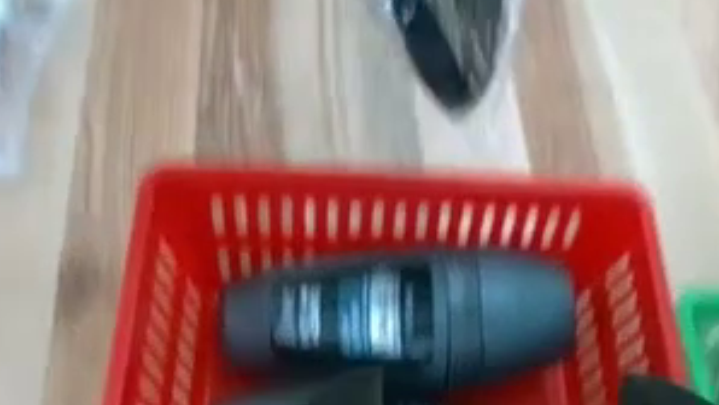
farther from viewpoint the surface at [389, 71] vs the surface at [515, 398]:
the surface at [389, 71]
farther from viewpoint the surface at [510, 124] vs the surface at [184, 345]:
the surface at [510, 124]
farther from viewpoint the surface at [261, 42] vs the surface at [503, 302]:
the surface at [261, 42]
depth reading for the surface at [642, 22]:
0.36 m
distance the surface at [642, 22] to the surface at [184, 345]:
0.26 m
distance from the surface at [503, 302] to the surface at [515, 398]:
0.04 m
